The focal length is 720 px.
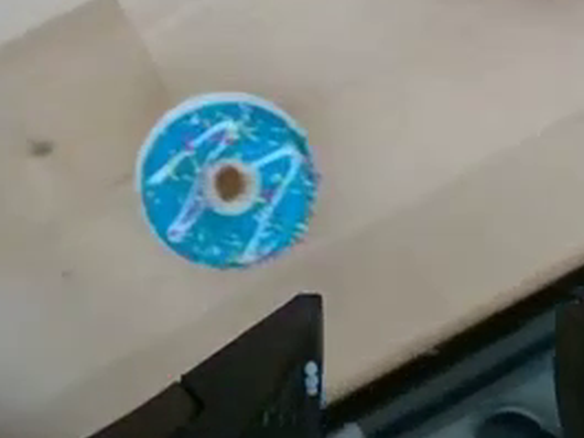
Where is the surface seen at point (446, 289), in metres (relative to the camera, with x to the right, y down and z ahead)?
(0.051, 0.023, 0.231)

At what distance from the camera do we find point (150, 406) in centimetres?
6.9

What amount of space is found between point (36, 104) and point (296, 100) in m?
0.073

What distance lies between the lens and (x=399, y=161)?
0.218m

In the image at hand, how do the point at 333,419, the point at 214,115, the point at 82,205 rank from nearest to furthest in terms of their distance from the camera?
the point at 214,115
the point at 82,205
the point at 333,419

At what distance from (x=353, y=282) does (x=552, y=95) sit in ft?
0.283

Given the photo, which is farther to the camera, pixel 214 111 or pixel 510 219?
pixel 510 219

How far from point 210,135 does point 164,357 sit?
7.8 cm

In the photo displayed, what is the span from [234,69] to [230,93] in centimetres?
1.6

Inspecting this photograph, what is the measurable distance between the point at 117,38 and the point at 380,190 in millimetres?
88

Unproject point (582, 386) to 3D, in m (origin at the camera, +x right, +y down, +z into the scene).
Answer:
(0.035, 0.020, 0.083)

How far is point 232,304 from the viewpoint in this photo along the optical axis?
225 mm

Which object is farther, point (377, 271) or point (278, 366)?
point (377, 271)

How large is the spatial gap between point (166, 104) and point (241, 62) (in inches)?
0.97

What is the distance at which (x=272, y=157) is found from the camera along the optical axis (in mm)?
192

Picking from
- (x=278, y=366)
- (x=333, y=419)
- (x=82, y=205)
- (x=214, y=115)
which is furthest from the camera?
(x=333, y=419)

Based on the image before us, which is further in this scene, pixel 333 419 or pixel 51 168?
pixel 333 419

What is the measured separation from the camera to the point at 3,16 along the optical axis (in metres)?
0.197

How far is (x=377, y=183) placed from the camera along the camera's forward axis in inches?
8.63

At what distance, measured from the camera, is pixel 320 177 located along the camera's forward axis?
21.7 cm

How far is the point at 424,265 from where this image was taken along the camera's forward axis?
0.748 ft

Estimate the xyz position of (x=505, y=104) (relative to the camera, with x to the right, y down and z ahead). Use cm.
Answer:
(6.7, -3.6, 21.7)

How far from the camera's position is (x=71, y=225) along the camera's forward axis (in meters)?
0.214
